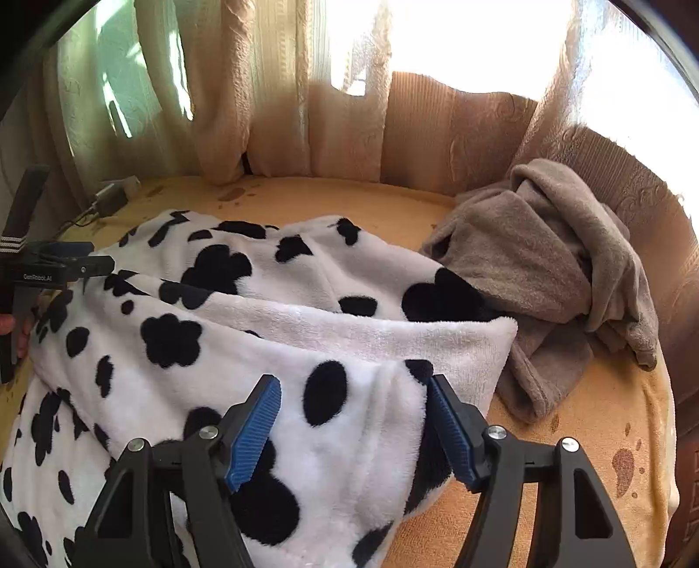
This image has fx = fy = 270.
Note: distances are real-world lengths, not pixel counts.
As the crow flies, the spot at pixel column 293, row 357 to the spot at pixel column 332, row 512 is 8.2 centimeters.
The actual distance between the spot at pixel column 301, row 92 and the spot at pixel column 405, row 382 is close to 32.3 centimeters.
Comparing how far the spot at pixel column 351, row 117 and the spot at pixel column 293, row 357 are from the camera, the nearer is the spot at pixel column 293, row 357.
